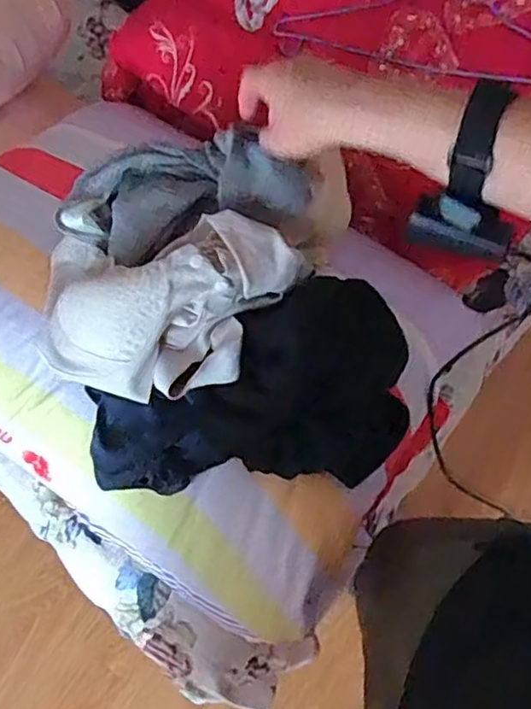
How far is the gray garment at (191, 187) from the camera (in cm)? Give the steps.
Edges: (57, 226), (303, 161)
Actual size ≈ 25.3 cm
Size in pixels = √((303 - 57)² + (226 - 161)²) = 254 px
Focal length ≈ 650 px
Distance = focal length × actual size / size in pixels = 650 × 25.3 / 254 = 64.7 cm
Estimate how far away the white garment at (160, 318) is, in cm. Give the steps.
Edges: (44, 310), (310, 272)
Actual size ≈ 25.8 cm
Size in pixels = √((310 - 44)² + (310 - 272)²) = 269 px
Distance = focal length × actual size / size in pixels = 650 × 25.8 / 269 = 62.3 cm
